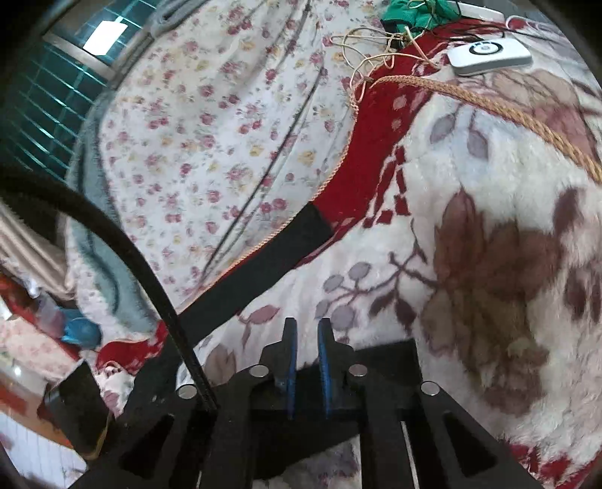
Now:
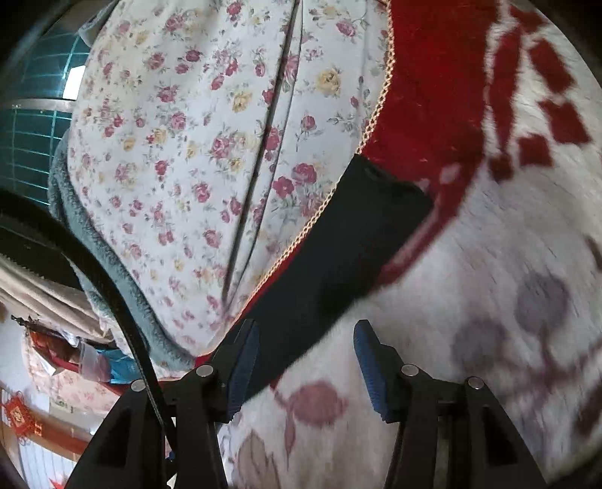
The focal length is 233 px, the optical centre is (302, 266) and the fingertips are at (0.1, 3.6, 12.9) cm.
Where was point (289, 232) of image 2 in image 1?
[261, 235]
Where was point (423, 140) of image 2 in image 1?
[344, 202]
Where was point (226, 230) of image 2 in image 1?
[223, 224]
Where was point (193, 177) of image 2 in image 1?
[210, 184]
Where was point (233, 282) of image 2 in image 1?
[215, 260]
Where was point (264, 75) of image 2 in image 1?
[274, 140]
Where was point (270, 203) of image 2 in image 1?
[255, 215]
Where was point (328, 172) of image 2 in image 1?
[292, 206]
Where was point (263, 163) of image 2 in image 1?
[258, 192]
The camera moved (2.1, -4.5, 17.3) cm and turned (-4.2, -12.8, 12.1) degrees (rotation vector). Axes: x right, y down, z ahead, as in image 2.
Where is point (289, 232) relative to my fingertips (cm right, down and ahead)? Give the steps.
Match in image 1: (261, 235)
Lens distortion: too large to triangulate
Estimated depth ~ 26.9 cm
Right of the camera = (x - centre x) * depth / focal length = (289 - 302) * 26.9 / 233 = -1.5 cm
Down from the camera = (y - centre y) * depth / focal length = (232 - 266) * 26.9 / 233 = -3.9 cm
Offset = (right, down, depth) - fingertips = (-1.5, -3.9, 26.9) - (0.1, 3.6, 12.9) = (-1.6, -7.5, 14.0) cm
Between the fingers? no
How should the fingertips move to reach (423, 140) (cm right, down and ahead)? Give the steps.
Match in image 1: (344, 202)
Lens distortion: too large to triangulate
Estimated depth ~ 13.5 cm
Right of the camera ~ 8.9 cm
Down from the camera ~ -9.2 cm
Offset = (right, down, depth) - fingertips = (8.9, -9.2, 13.5) - (0.1, 3.6, 12.9) = (8.8, -12.8, 0.6) cm
Between the fingers? no
